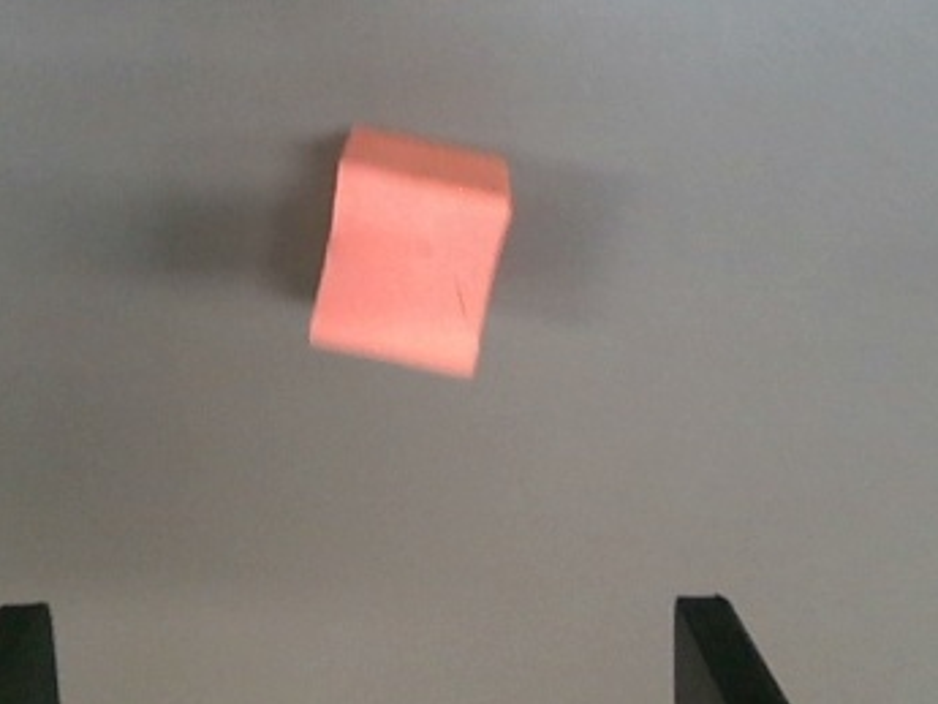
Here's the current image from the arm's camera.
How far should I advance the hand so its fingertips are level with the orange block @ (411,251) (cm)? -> Approx. 19.7 centimetres.
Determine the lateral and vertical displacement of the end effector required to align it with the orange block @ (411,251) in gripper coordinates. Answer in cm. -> Right by 0.4 centimetres and up by 3.2 centimetres.
